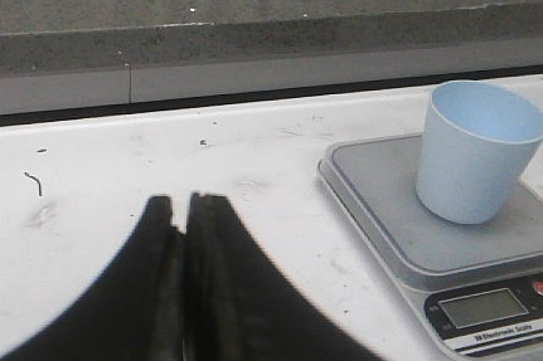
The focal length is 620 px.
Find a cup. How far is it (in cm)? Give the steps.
Pixel: (460, 180)
Opposite edges: (438, 214), (502, 86)
Size in pixels = √((502 - 438)² + (214 - 86)²) = 143 px
True size ≈ 10.1 cm
Depth = focal length · true size / size in pixels = 620 · 10.1 / 143 = 43.8 cm
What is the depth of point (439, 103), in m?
0.433
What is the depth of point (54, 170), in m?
0.531
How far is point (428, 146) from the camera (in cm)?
43.0
